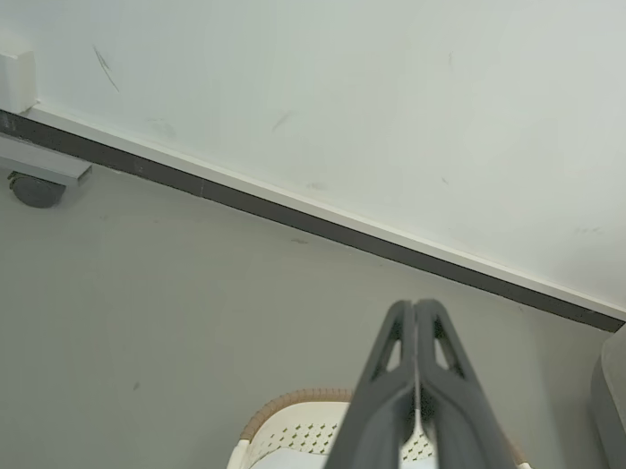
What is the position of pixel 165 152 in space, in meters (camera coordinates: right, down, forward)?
(-0.235, -0.132, 0.794)

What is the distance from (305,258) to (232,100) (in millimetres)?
275

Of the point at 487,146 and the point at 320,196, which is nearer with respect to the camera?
the point at 487,146

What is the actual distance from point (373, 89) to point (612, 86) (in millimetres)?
354

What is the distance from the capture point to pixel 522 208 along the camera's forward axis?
72.4 cm

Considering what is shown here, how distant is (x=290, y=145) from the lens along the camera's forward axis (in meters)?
0.750

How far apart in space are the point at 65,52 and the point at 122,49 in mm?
89

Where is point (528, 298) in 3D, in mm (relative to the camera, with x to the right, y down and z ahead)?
(442, 130, 828)

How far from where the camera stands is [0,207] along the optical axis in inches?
28.10

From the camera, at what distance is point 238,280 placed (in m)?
0.715

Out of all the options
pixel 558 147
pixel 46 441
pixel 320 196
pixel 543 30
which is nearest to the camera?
pixel 46 441

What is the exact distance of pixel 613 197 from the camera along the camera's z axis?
0.675 metres

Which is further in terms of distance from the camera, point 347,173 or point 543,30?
point 347,173

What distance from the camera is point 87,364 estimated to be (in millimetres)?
557

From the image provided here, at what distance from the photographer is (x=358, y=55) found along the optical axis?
2.124ft

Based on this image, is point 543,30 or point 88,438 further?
point 543,30

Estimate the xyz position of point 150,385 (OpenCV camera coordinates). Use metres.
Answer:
(-0.191, 0.182, 0.552)

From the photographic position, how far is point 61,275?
645 millimetres

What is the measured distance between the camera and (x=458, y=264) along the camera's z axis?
808mm

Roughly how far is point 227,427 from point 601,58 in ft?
2.306

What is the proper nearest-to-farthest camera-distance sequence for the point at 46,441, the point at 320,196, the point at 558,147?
the point at 46,441
the point at 558,147
the point at 320,196

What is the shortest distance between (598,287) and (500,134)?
0.405 metres

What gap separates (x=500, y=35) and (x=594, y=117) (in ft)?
0.645
